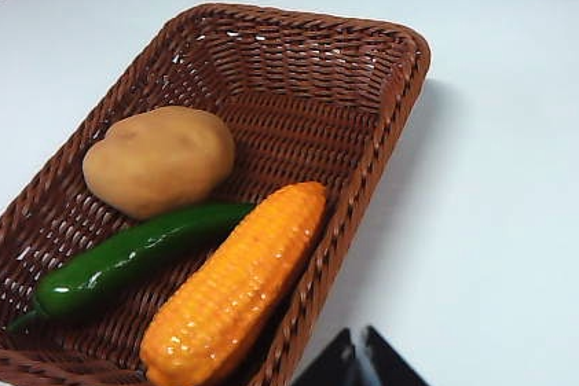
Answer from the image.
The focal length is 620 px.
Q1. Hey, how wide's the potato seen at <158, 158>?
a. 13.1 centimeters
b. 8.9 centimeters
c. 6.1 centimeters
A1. c

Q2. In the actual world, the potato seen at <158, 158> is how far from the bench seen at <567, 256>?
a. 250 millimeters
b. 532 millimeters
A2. a

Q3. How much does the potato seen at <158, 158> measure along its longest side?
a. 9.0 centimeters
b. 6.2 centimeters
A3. a

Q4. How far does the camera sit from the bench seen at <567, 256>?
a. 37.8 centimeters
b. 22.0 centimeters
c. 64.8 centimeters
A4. a

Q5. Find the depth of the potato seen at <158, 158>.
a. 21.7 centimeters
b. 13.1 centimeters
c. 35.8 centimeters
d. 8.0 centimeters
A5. c

